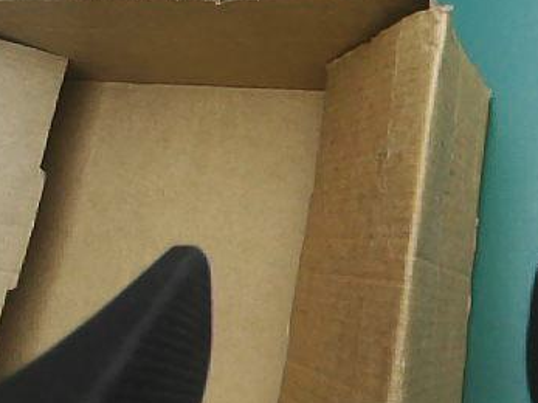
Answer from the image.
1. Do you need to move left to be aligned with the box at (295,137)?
yes
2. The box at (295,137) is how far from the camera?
around 373 mm
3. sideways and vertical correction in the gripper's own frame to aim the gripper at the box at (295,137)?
left by 34 mm, down by 75 mm
